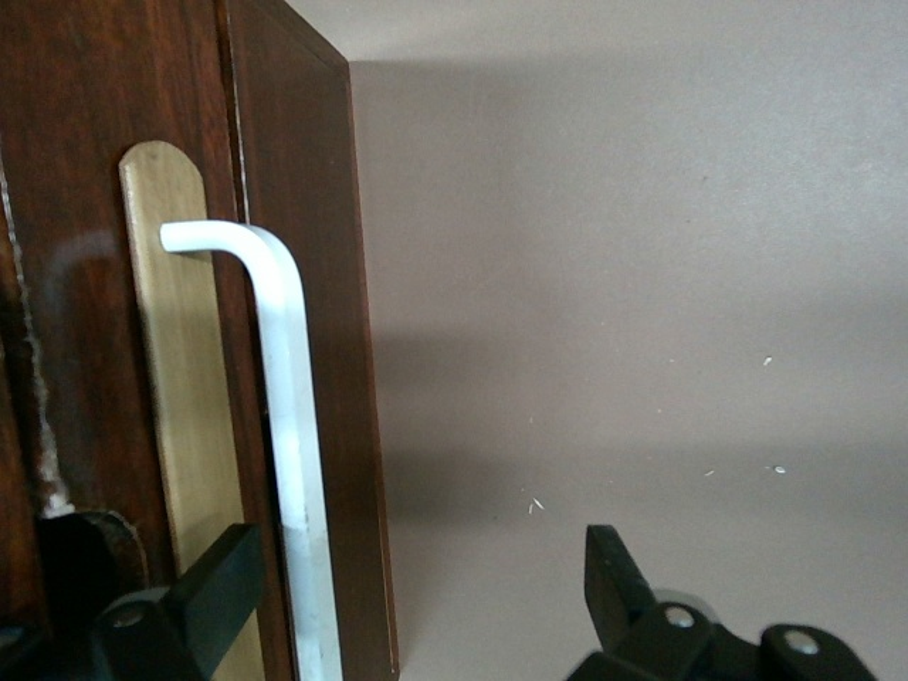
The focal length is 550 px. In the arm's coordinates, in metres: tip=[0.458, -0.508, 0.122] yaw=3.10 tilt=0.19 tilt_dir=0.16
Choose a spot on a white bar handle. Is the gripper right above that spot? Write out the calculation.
White bar handle: pixel (291, 427)
Spot straight below the gripper: (485, 432)
Offset right in the picture ≈ -0.027 m
Offset up in the picture ≈ 0.045 m
Picture right, in the arm's axes = (cos(yaw), sin(yaw)) = (cos(3.10), sin(3.10)) = (-0.999, 0.042)
Picture up, in the arm's axes = (-sin(yaw), cos(yaw)) = (-0.042, -0.999)
Move = offset right × picture right + offset up × picture up = -0.027 × (-0.999, 0.042) + 0.045 × (-0.042, -0.999) = (0.025, -0.046) m
Goal = tip + move = (0.458, -0.508) + (0.025, -0.046) = (0.483, -0.554) m
Length of the move = √(0.025² + (-0.046)²) = 0.052 m
Lined up (within 0.02 m)? 0.052 ≥ 0.02, so no
